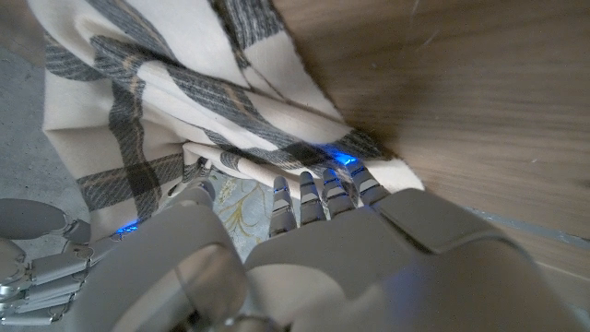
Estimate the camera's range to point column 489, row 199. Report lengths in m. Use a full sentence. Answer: The distance between the lens and point column 489, row 199 is 0.157 m.
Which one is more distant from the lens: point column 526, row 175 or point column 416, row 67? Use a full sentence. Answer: Of point column 526, row 175 and point column 416, row 67, the more distant from the viewpoint is point column 526, row 175.
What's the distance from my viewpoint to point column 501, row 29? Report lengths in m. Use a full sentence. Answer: Measured from the camera, point column 501, row 29 is 0.069 m away.
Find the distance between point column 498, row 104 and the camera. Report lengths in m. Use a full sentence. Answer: From where the picture was taken, point column 498, row 104 is about 0.092 m away.
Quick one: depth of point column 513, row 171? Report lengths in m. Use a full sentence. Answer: From the lens, point column 513, row 171 is about 0.121 m away.
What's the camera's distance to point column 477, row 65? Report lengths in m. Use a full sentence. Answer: Looking through the camera, point column 477, row 65 is about 0.081 m away.
